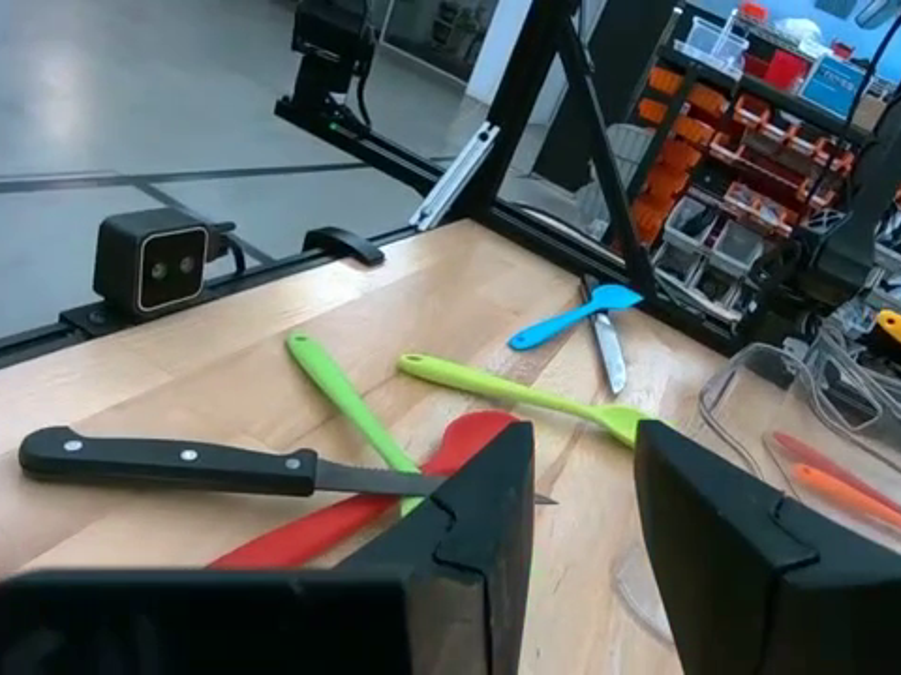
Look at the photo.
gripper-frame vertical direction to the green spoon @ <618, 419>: Down.
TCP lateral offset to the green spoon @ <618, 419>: 0.055m right.
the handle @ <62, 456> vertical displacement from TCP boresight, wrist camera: 0.061m down.
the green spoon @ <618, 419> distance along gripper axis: 0.275m.
